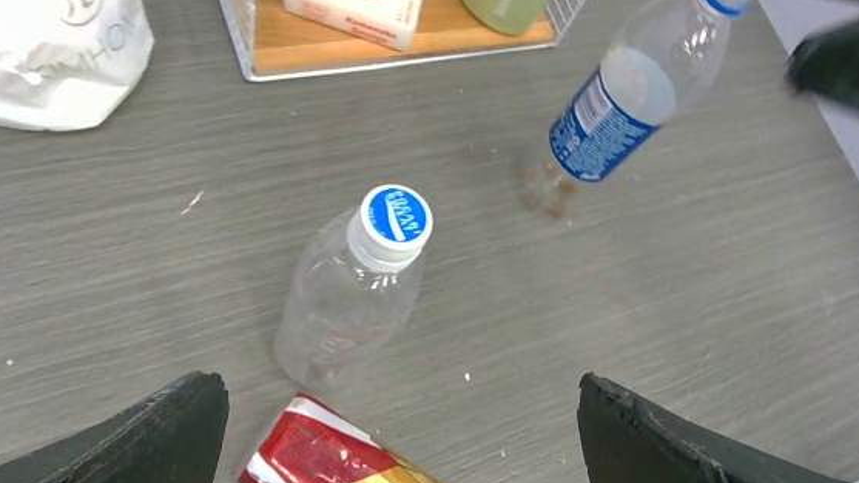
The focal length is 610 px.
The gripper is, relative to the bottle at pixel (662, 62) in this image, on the left.
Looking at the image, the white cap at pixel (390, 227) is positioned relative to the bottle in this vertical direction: down.
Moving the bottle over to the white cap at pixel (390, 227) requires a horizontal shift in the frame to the left.
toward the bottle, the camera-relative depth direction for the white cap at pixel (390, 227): farther
